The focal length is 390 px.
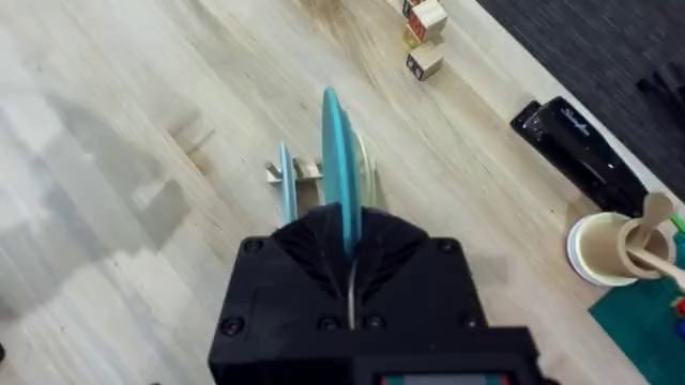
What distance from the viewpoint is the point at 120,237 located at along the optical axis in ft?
1.493

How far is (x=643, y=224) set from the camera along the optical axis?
369 mm

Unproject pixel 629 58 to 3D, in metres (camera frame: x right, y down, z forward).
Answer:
(1.020, -0.465, 1.410)

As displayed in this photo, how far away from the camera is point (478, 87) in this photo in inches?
18.98

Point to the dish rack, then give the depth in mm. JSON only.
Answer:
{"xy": [305, 169], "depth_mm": 459}

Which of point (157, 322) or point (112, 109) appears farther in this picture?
point (112, 109)

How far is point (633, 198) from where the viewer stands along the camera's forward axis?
1.367ft

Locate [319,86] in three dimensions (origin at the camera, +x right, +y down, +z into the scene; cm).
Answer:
(-3.4, -12.5, 48.5)

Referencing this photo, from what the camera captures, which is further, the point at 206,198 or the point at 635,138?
the point at 635,138

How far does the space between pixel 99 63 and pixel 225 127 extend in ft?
0.612

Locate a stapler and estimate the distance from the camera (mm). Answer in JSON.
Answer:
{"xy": [578, 140], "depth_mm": 412}

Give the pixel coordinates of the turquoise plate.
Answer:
(340, 176)

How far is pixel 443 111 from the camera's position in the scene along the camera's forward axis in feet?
1.565

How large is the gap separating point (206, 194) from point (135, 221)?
8.7 centimetres

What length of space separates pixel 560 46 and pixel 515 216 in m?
1.251

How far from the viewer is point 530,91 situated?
18.90 inches

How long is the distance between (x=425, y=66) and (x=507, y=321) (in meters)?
0.303

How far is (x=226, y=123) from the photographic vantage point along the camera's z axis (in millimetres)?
478

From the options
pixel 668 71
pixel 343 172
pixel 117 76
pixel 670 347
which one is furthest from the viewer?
pixel 668 71

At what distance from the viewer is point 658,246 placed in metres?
0.379
